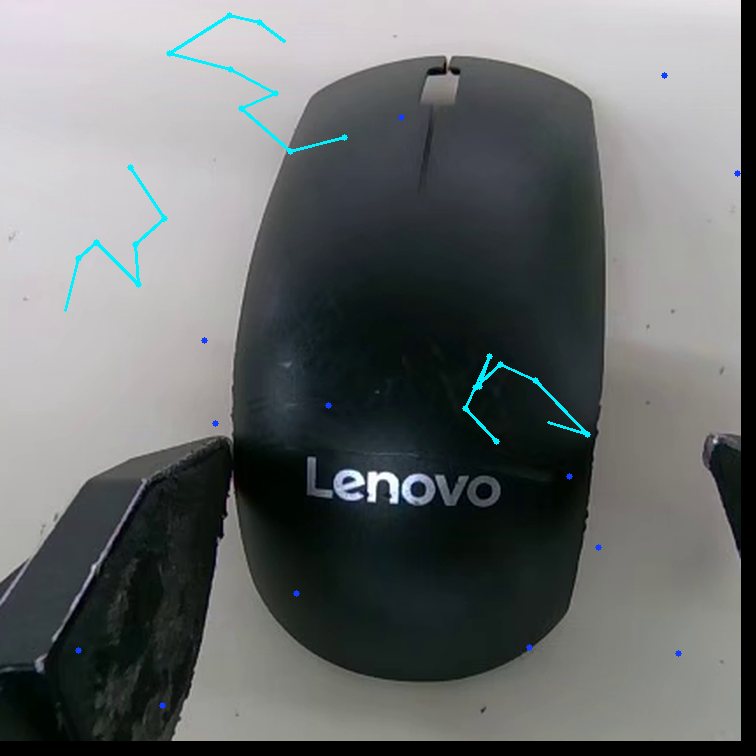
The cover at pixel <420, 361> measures 54 millimetres across.
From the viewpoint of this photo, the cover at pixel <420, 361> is 92 millimetres away.
